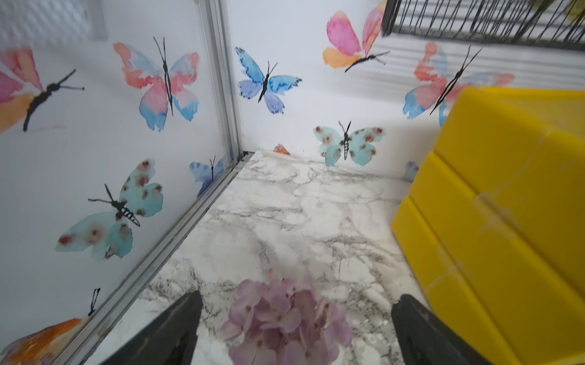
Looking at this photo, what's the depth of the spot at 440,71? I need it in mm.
Roughly 338mm from the viewpoint.

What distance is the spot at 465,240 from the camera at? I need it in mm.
Roughly 217mm from the viewpoint.

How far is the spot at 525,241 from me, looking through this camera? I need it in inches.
6.6in or so.

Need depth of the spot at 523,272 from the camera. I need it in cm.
16.7cm.

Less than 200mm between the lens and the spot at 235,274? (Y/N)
N

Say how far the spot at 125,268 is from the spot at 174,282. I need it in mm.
Straight line: 111mm.

